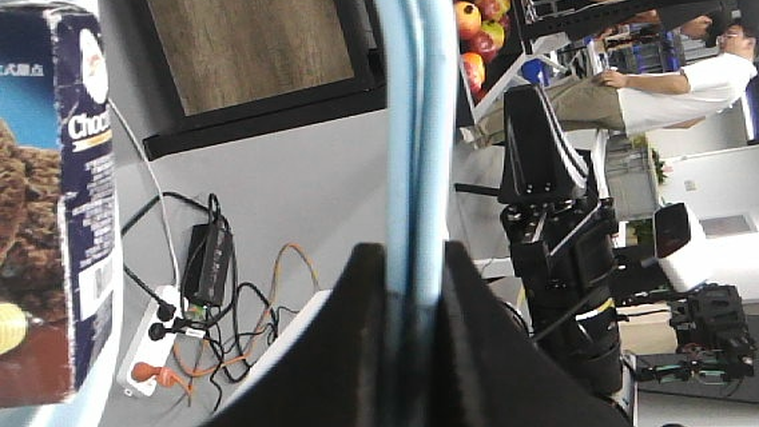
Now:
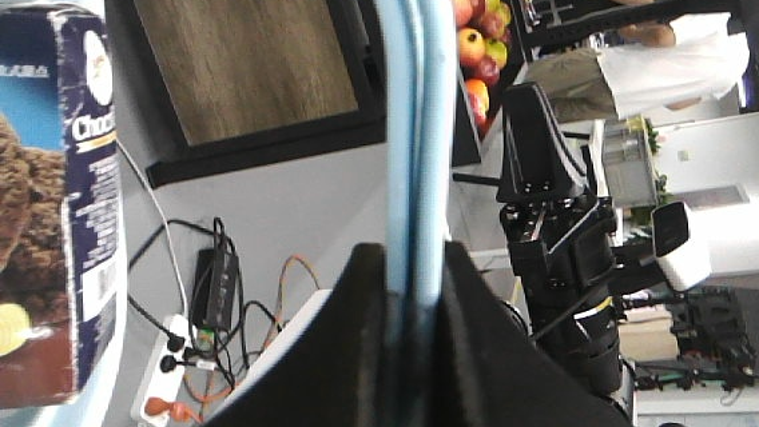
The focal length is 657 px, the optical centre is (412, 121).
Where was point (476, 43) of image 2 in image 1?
[472, 15]
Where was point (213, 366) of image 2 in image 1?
[202, 334]
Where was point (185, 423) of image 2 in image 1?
[172, 390]
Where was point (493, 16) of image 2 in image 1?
[492, 0]
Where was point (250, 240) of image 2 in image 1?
[245, 220]
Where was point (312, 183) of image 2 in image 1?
[310, 176]
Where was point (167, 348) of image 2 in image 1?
[157, 316]
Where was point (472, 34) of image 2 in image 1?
[468, 6]
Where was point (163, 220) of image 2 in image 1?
[159, 192]
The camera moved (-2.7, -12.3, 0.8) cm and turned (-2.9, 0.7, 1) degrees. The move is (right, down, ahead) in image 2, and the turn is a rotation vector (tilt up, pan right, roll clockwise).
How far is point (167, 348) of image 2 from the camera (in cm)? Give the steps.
Match in image 1: (157, 316)
Lens distortion: small
Corrected for the turn = (157, 316) rotated by (2.9, -0.7, -1) degrees = (154, 286)
Disparity in y = 286 - 348 = -62 px
Pixels from centre = 286 - 121 = 165 px
Depth = (focal length * move down - pixels from centre * move ahead) / disparity = (657 * (-12.3) - 165 * 0.8) / (-62) = (-8081.1 - 132) / (-62) = -8213.1 / (-62) = 132.5 cm
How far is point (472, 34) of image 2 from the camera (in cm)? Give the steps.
Match in image 1: (468, 6)
Lens distortion: small
Corrected for the turn = (468, 6) rotated by (2.9, -0.7, -1) degrees = (458, -29)
Disparity in y = -29 - 34 = -63 px
Pixels from centre = -29 - 121 = -150 px
Depth = (focal length * move down - pixels from centre * move ahead) / disparity = (657 * (-12.3) - (-150) * 0.8) / (-63) = (-8081.1 - (-120)) / (-63) = -7961.1 / (-63) = 126.4 cm
